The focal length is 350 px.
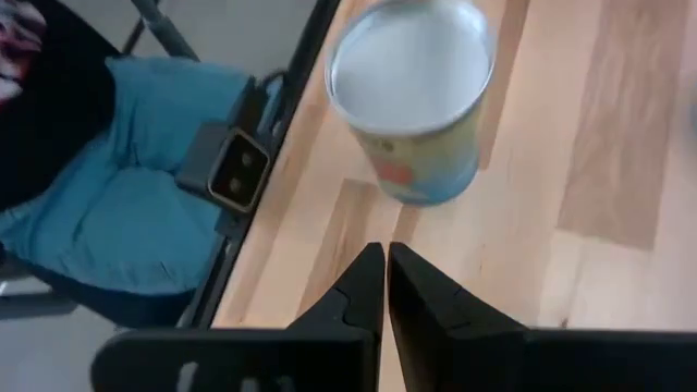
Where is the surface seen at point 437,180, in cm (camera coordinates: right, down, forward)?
(4.3, -0.9, 18.1)

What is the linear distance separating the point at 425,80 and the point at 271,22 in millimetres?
1109

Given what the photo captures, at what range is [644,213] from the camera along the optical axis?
18.7 cm

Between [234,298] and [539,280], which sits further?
[234,298]

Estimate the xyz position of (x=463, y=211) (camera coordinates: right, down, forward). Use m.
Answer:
(0.066, 0.008, 0.211)

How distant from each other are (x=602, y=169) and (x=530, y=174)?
3.8cm

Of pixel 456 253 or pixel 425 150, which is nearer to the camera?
pixel 425 150

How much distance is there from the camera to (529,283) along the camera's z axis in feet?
0.626

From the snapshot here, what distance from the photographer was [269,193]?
0.247m

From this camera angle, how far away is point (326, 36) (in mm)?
275

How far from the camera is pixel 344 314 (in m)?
0.064

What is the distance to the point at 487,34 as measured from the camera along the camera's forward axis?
0.132 metres

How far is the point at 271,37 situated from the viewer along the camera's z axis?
106.9 centimetres

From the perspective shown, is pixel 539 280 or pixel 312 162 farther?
pixel 312 162

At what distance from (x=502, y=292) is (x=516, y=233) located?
0.034 metres

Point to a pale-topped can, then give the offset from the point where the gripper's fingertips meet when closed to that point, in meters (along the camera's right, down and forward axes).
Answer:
[408,88], offset (0.011, -0.060, 0.027)

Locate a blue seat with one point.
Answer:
(132, 207)

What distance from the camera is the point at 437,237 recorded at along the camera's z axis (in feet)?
0.691

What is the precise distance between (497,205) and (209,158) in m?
0.170
